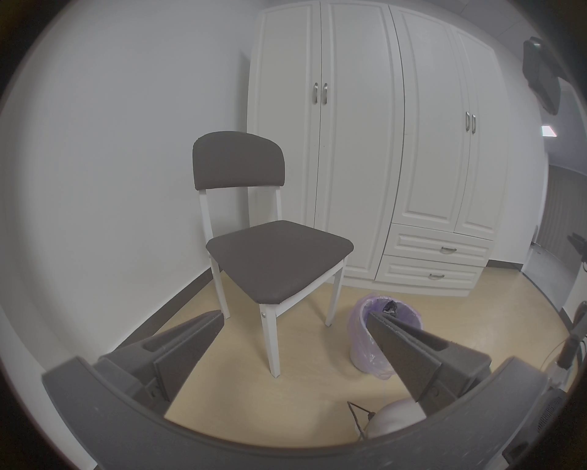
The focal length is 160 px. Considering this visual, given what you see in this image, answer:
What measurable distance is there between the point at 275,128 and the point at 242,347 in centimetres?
102.6

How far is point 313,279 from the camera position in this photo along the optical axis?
35.5 cm

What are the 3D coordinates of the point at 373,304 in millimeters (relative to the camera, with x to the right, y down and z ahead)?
(297, 254, 517)

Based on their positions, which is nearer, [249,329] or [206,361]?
[206,361]

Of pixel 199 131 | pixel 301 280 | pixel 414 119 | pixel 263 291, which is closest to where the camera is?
pixel 263 291

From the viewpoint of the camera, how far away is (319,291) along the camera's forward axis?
2.991 ft

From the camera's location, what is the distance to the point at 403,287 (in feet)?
2.754

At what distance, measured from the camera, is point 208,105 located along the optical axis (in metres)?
0.666

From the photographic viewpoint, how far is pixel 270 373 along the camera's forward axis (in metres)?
0.464

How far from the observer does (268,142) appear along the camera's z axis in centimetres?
59.2

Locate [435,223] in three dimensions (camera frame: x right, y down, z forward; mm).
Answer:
(745, -63, 652)

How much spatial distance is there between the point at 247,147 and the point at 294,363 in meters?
0.839

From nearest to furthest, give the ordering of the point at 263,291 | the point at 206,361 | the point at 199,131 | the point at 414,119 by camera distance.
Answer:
the point at 263,291 < the point at 206,361 < the point at 414,119 < the point at 199,131

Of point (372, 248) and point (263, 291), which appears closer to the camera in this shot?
point (263, 291)

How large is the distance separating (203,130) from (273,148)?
0.462 metres

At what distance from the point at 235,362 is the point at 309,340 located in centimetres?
31.7

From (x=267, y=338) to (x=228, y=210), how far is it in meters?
0.901

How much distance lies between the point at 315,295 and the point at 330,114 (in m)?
0.946

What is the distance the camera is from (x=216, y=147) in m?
0.452

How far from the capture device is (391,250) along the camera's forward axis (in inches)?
30.54

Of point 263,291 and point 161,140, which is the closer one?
point 263,291

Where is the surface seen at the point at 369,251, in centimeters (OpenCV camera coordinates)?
(42.1, 8.5, 81.9)

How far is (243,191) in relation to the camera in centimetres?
116.3
